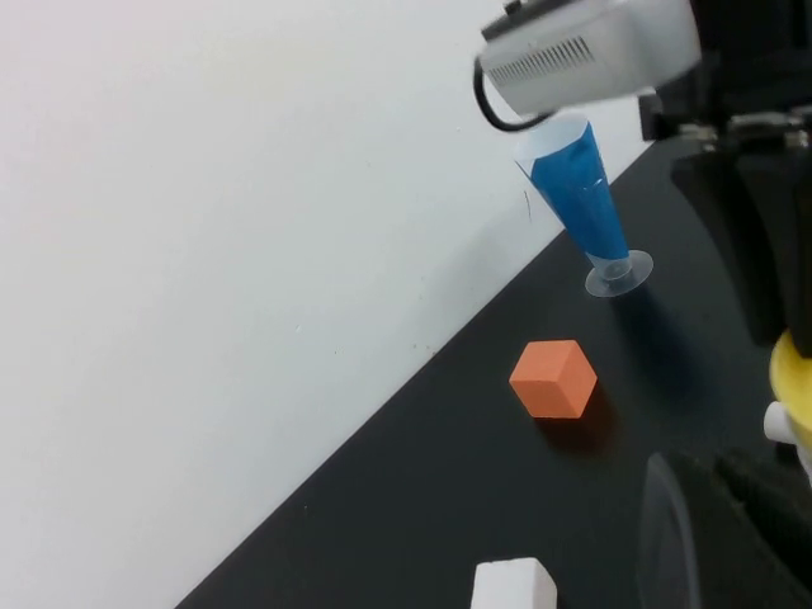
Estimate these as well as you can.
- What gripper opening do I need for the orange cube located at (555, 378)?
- I'd say 6.2 centimeters.
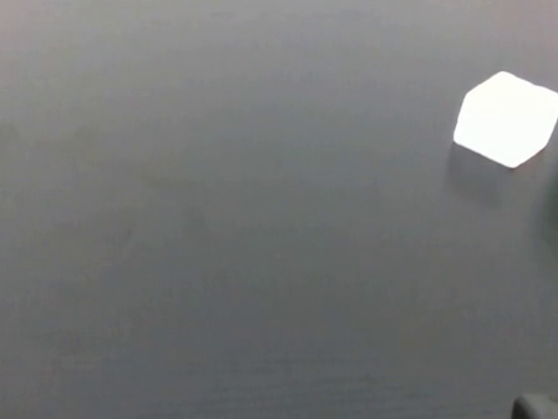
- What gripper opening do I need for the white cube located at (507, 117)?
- I'd say 4.8 centimeters.
